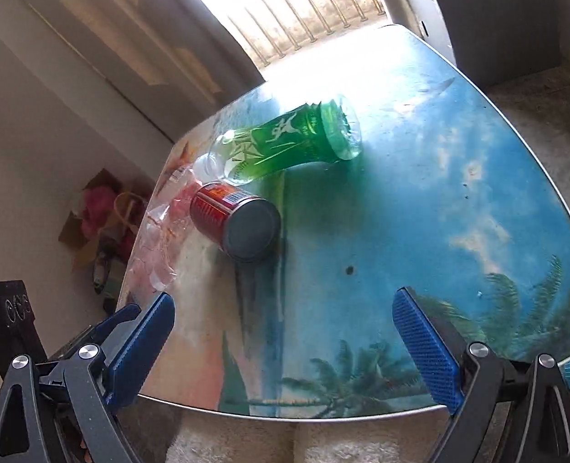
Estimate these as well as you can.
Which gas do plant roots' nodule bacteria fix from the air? nitrogen
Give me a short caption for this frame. A gripper reaches over a table with a beach print that holds a green bottle, a red can and a clear plastic wrapper.
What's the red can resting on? the table with the palm tree print
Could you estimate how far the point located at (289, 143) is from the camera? Maybe 267 millimetres.
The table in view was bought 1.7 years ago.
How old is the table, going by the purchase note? 1.7 years
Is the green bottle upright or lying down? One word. Lying
